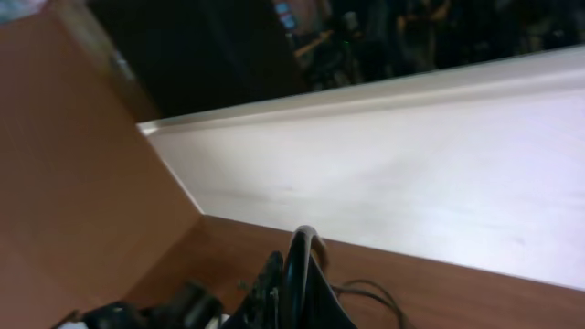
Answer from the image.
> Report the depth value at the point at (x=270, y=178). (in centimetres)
~76.0 centimetres
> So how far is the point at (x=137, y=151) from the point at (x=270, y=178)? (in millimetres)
~490 millimetres
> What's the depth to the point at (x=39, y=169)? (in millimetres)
~762 millimetres
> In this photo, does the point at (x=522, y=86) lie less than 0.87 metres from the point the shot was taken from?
yes
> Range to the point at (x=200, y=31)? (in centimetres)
~106.2 centimetres
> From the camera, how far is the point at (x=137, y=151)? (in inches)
~37.7 inches
